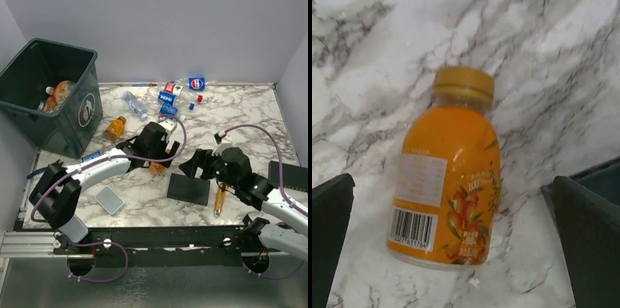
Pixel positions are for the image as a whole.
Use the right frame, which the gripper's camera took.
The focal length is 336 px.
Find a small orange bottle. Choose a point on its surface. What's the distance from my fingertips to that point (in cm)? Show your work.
Where the fingertips would meet: at (452, 184), depth: about 14.9 cm
Small orange bottle: at (445, 188), depth: about 18.2 cm
Forward = object depth - fingertip depth = 18.2 - 14.9 = 3.3 cm
Right of the fingertips: about -0.5 cm
Down from the fingertips: about 0.7 cm
Total distance = sqrt(forward^2 + right^2 + down^2) = sqrt(3.3^2 + (-0.5)^2 + 0.7^2) = 3.4 cm
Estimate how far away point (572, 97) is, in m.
0.245
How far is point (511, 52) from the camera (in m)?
0.242
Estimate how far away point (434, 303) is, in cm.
24.8
